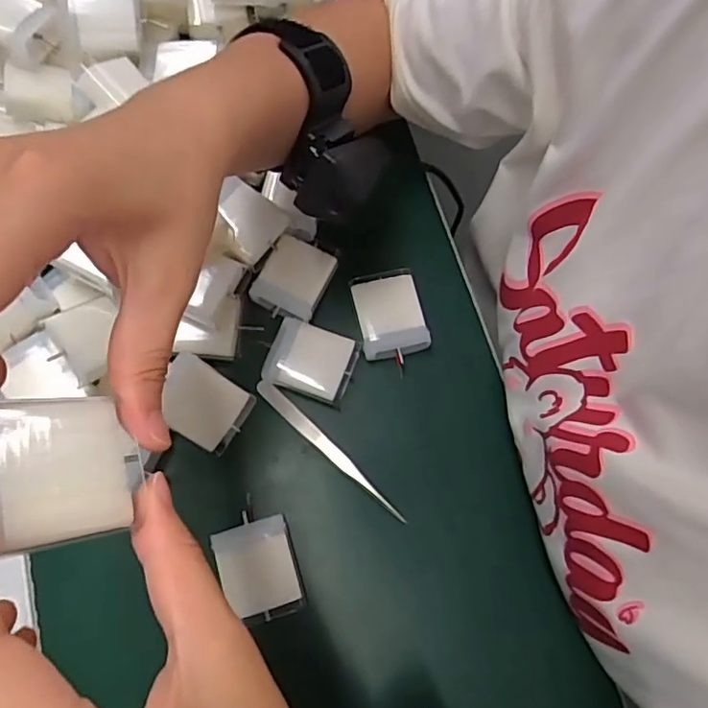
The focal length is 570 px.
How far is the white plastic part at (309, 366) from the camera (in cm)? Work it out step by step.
Edge pixels: (270, 347), (350, 376)
Real size parallel to the image plane ≈ 5.3 cm
Size in the image = √((350 - 270)² + (376 - 347)²) = 85 px
Depth = focal length · real size / size in the image = 570 · 5.3 / 85 = 35.5 cm
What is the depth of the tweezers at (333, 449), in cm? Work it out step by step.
Edge pixels: (258, 382), (405, 523)
Real size parallel to the image plane ≈ 12.3 cm
Size in the image = √((405 - 258)² + (523 - 382)²) = 204 px
Depth = focal length · real size / size in the image = 570 · 12.3 / 204 = 34.4 cm
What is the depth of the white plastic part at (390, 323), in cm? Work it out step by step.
Edge pixels: (383, 273), (401, 366)
Real size parallel to the image plane ≈ 6.0 cm
Size in the image = √((401 - 383)² + (366 - 273)²) = 95 px
Depth = focal length · real size / size in the image = 570 · 6.0 / 95 = 36.0 cm
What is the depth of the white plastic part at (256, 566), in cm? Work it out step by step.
Edge pixels: (242, 512), (270, 618)
Real size parallel to the image plane ≈ 6.2 cm
Size in the image = √((270 - 242)² + (618 - 512)²) = 110 px
Depth = focal length · real size / size in the image = 570 · 6.2 / 110 = 32.1 cm
